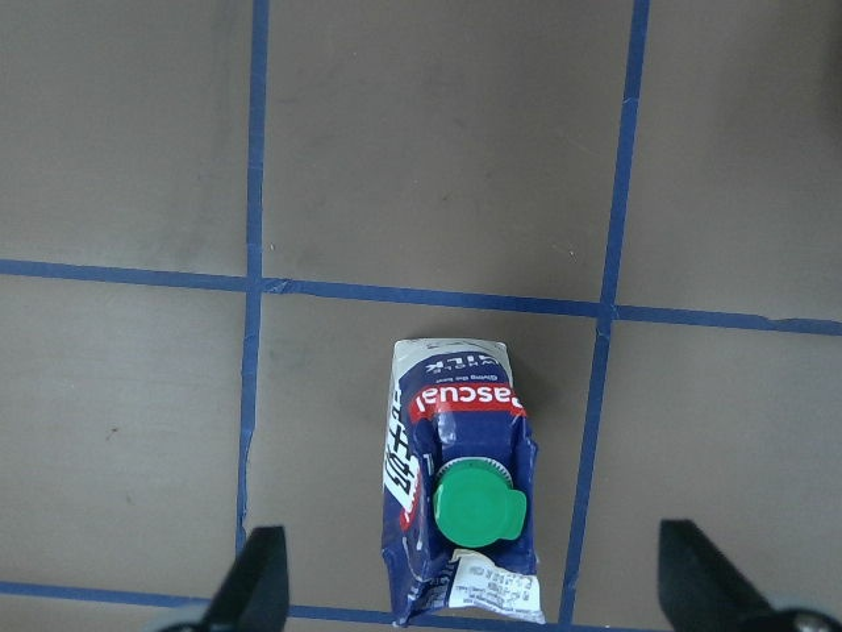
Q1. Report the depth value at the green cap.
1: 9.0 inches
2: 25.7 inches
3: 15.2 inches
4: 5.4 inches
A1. 1

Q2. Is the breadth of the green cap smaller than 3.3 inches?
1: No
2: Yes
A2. 2

